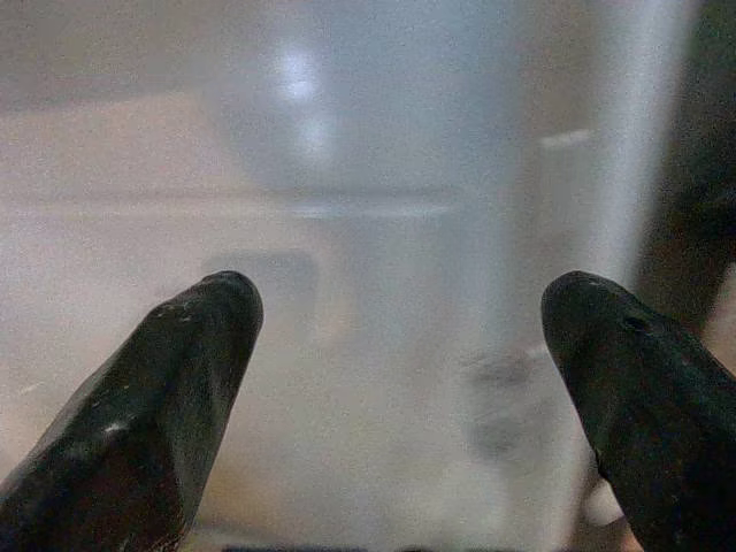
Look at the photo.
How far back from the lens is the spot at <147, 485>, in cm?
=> 6.0 cm
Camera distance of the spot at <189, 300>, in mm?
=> 80 mm
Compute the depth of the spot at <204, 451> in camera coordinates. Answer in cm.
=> 7.6 cm
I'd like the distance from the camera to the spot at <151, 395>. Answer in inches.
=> 2.4 in
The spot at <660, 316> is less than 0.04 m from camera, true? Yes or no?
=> no
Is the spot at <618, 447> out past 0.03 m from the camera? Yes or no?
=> yes
